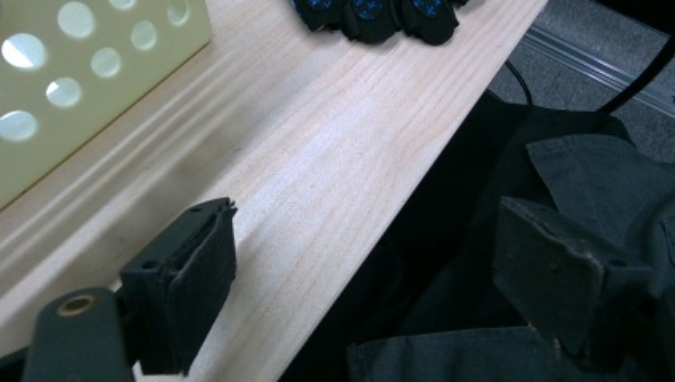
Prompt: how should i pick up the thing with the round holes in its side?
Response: grip it by an upper edge and lift it straight up so it doesn't scrape the table.

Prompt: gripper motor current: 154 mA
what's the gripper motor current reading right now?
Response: the gripper motor current is 154 mA.

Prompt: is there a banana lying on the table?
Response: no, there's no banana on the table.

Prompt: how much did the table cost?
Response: can't tell that from a photo.

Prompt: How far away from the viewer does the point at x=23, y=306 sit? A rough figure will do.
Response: 10 centimeters

